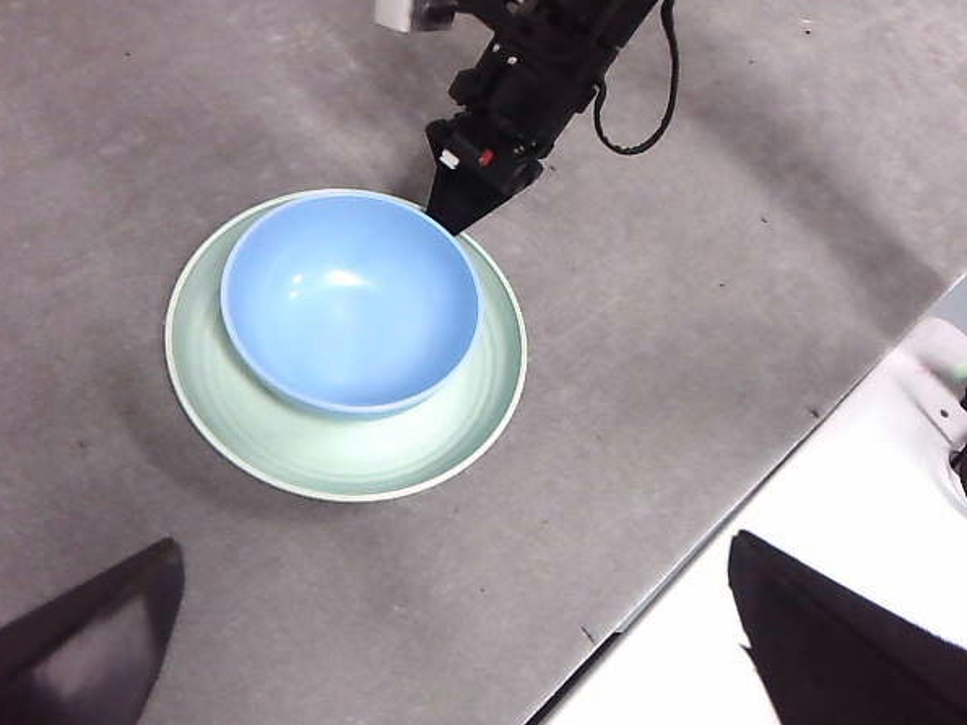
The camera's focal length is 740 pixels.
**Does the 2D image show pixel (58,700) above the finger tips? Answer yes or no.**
no

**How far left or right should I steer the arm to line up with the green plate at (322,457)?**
left: 0.074 m

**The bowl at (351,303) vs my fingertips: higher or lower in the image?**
higher

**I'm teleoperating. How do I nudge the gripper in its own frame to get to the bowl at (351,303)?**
left: 0.066 m, then down: 0.043 m, then forward: 0.328 m

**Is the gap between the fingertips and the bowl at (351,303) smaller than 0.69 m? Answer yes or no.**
yes

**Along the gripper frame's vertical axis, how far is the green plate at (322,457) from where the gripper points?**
down: 0.108 m

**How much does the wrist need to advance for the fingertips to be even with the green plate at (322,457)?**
approx. 0.251 m

